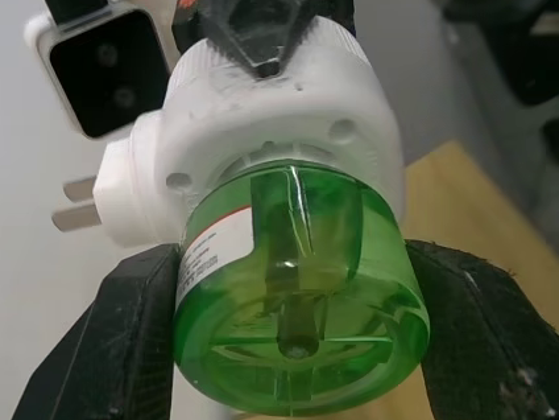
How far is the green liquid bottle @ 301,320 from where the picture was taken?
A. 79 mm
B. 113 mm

A. 79 mm

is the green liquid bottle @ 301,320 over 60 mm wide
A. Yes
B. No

B. No

